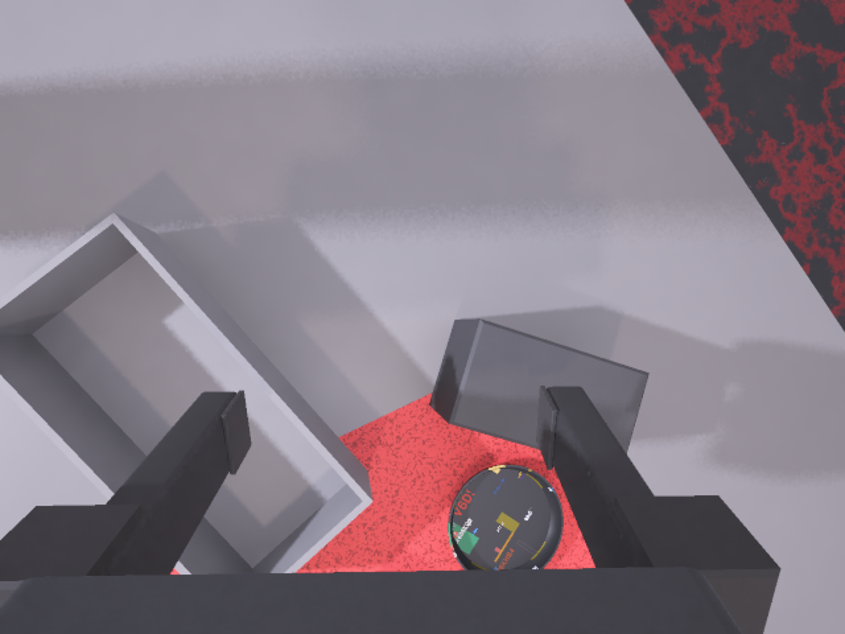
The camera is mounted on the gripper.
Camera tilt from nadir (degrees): 9
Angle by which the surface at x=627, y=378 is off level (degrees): 0
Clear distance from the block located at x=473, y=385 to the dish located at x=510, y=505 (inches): 0.6
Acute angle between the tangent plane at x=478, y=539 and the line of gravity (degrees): 90
